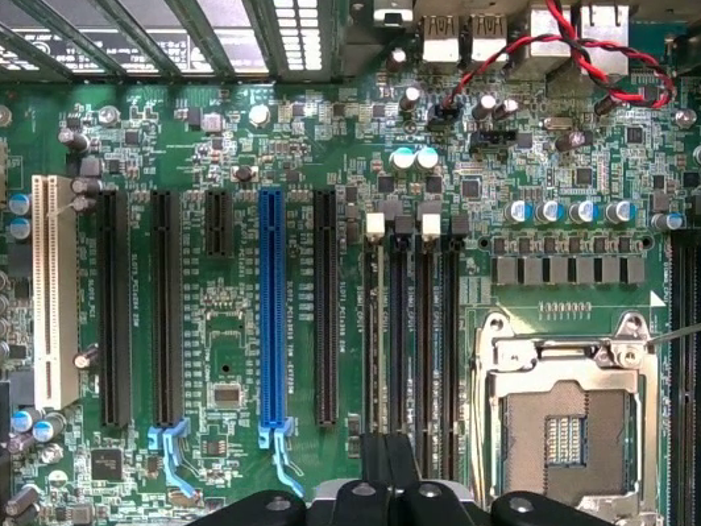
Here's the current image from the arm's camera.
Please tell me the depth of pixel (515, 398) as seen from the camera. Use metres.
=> Around 0.208 m.
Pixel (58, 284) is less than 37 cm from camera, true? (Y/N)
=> Y
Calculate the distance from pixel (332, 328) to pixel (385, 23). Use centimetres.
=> Straight line: 11.4 cm.
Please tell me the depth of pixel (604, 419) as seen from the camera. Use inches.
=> Its depth is about 8.3 in.
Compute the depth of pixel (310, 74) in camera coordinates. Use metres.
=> Maybe 0.197 m.
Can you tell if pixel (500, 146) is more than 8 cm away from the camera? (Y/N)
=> Y
